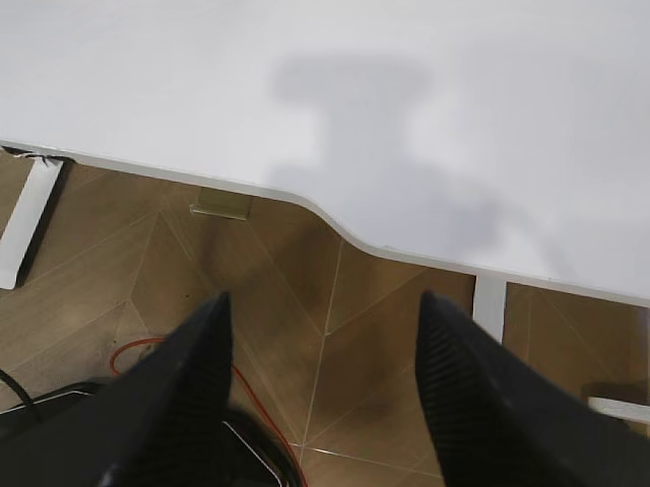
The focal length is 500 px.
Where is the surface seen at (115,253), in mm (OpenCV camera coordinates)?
(-459, 62, 1088)

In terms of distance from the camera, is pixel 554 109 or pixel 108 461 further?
pixel 554 109

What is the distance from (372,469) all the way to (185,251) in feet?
1.909

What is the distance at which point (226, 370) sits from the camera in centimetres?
11.3

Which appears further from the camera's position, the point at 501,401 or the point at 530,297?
the point at 530,297

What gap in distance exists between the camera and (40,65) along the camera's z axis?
13.28 inches

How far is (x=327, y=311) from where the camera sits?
105.0cm

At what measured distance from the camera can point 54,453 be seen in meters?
0.062

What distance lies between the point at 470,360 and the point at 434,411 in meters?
0.025

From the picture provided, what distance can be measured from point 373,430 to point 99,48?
2.792 ft

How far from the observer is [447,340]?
0.097 m

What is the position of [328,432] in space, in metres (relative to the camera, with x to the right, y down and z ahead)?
(0.003, 0.403, 0.967)

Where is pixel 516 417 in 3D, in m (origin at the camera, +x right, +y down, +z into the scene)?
(0.027, 0.027, 0.071)

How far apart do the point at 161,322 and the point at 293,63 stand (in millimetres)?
830

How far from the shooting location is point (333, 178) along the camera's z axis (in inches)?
12.31

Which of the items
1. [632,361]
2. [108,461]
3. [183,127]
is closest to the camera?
[108,461]

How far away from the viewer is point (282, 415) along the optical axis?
0.978m

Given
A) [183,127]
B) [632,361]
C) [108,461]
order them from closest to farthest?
[108,461], [183,127], [632,361]

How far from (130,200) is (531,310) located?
0.906 m

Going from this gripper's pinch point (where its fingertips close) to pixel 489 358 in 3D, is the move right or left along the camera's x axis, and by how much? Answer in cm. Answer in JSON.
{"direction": "right", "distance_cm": 3.0}

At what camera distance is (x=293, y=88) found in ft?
1.090

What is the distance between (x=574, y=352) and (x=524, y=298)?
14.0 cm

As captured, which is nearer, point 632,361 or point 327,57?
point 327,57

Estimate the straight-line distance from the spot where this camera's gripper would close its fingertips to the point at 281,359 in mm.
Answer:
932

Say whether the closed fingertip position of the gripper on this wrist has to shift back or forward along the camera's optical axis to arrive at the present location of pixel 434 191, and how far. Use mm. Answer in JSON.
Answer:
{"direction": "forward", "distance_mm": 189}

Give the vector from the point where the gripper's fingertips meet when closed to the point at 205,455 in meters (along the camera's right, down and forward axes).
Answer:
(-0.023, 0.020, -0.021)

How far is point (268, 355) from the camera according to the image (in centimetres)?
101.7
